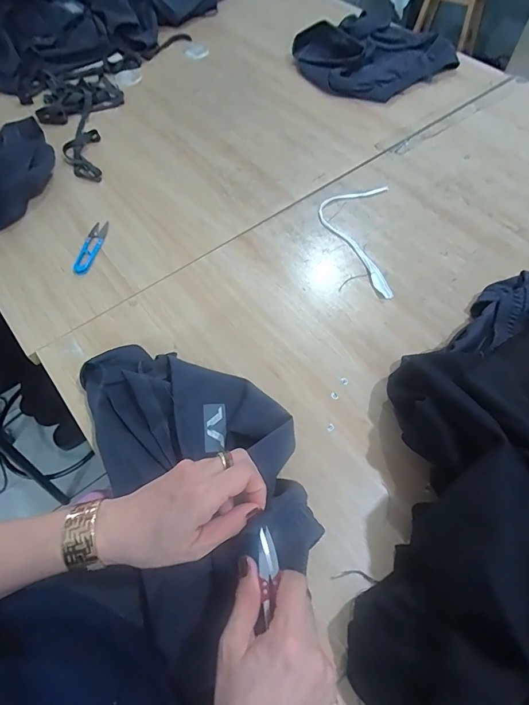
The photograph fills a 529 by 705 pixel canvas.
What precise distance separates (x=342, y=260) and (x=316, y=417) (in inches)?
10.97

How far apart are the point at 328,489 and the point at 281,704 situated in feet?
0.769

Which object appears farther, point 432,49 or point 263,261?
point 432,49

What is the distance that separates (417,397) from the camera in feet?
1.412

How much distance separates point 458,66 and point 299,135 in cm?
44.3

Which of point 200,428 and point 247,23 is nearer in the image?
point 200,428

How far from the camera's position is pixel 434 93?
0.869 meters

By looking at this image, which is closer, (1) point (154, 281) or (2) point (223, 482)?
(2) point (223, 482)

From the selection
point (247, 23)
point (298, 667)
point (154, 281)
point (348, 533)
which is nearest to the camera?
point (298, 667)

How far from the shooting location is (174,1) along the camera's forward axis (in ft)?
3.334

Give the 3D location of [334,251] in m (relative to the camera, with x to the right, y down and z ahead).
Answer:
(0.116, -0.168, 0.651)

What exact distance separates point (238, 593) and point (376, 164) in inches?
29.65

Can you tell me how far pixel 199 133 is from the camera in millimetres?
810

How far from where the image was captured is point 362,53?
874mm

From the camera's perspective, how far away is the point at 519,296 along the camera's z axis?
0.512 meters

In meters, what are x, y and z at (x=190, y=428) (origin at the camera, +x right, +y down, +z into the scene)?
(-0.088, 0.091, 0.467)

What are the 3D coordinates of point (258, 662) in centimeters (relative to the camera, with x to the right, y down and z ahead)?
(-0.4, 20.4, 25.6)

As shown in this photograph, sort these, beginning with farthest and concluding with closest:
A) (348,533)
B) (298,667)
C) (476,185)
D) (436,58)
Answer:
1. (436,58)
2. (476,185)
3. (348,533)
4. (298,667)

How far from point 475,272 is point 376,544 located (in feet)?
1.439

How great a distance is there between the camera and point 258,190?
2.428 ft

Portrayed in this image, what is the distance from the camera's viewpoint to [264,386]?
525mm

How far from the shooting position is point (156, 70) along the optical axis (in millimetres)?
920

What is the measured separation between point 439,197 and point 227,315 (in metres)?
0.456
